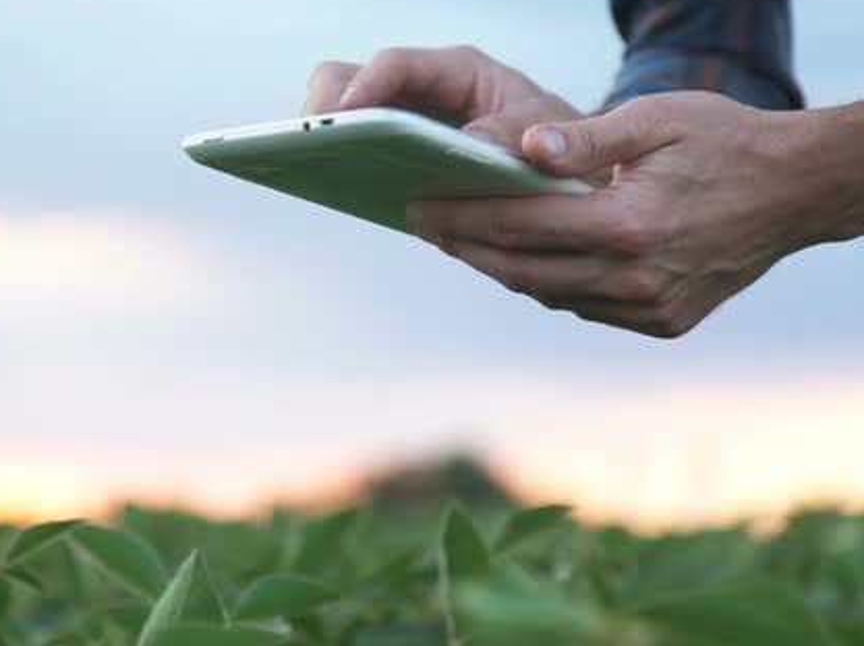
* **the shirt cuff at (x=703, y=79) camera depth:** 1335 mm
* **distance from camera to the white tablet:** 894 mm
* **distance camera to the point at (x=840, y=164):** 974 mm
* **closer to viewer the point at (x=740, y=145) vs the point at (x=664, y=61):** the point at (x=740, y=145)
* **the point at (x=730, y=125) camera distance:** 971 mm
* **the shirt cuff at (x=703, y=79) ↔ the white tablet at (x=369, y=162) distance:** 484 mm
